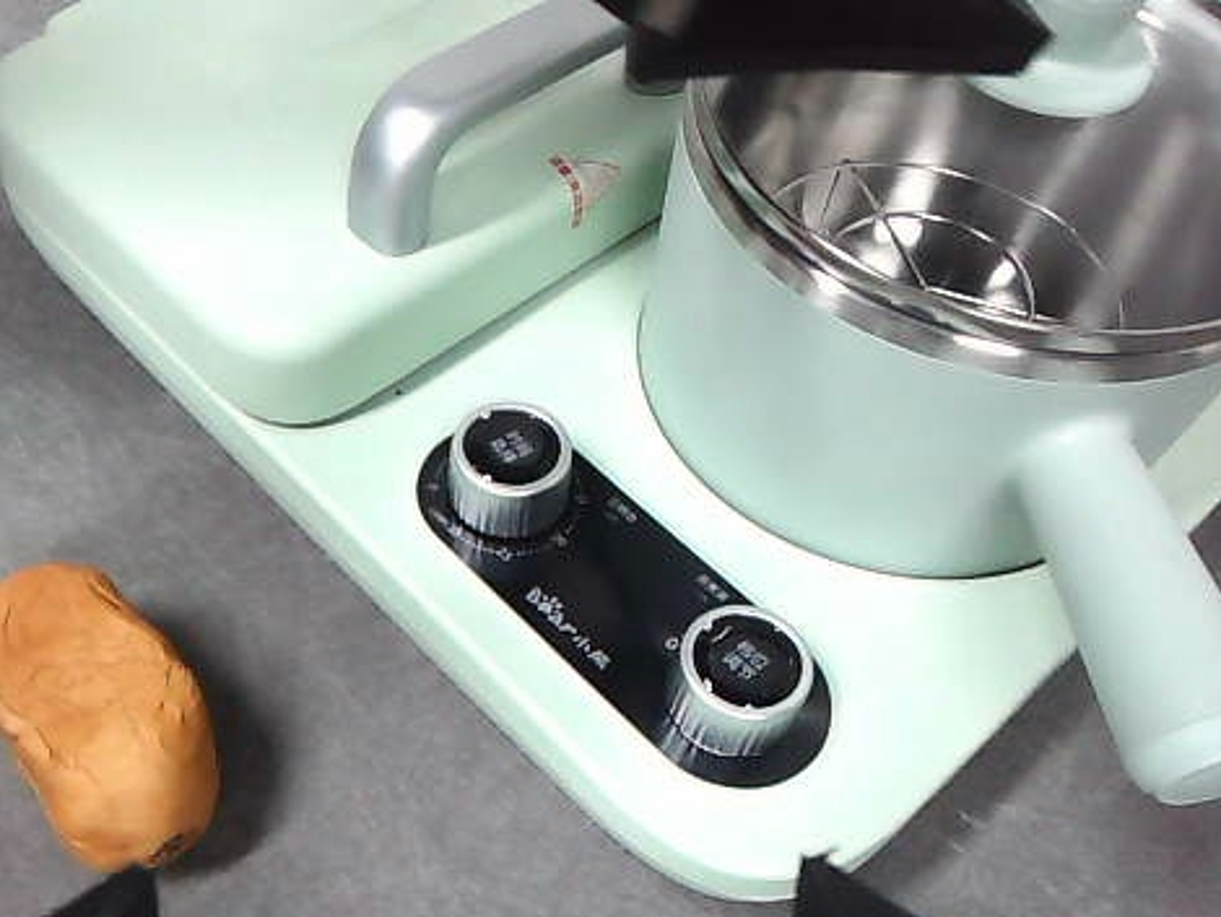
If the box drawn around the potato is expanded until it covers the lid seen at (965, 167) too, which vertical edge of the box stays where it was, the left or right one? left
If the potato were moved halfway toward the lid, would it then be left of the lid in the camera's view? yes
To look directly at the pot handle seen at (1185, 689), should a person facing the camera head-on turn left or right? left
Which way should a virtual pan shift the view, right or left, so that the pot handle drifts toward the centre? right
